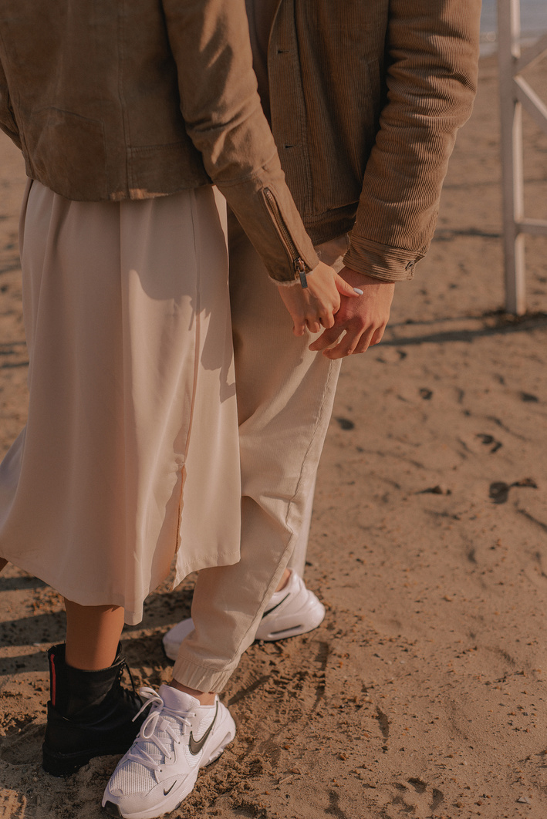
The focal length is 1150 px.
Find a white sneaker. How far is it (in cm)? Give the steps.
Pixel: (275, 619)
Edges: (163, 644), (322, 603)
Size in the image = √((322 − 163)² + (644 − 603)²) = 164 px
Physical size ≈ 30.8 cm
Depth = focal length × physical size / size in the image = 1150 × 30.8 / 164 = 216.0 cm
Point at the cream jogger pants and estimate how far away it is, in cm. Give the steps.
Pixel: (265, 464)
Edges: (216, 690), (324, 245)
Size in the image = √((324 − 216)² + (690 − 245)²) = 458 px
Physical size ≈ 71.7 cm
Depth = focal length × physical size / size in the image = 1150 × 71.7 / 458 = 180.0 cm
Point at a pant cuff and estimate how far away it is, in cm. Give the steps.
Pixel: (200, 674)
Edges: (173, 668), (227, 681)
Size in the image = √((227 − 173)² + (681 − 668)²) = 56 px
Physical size ≈ 9.0 cm
Depth = focal length × physical size / size in the image = 1150 × 9.0 / 56 = 184.8 cm
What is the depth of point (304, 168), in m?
1.641
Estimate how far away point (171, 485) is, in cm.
169.2
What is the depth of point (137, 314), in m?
1.588
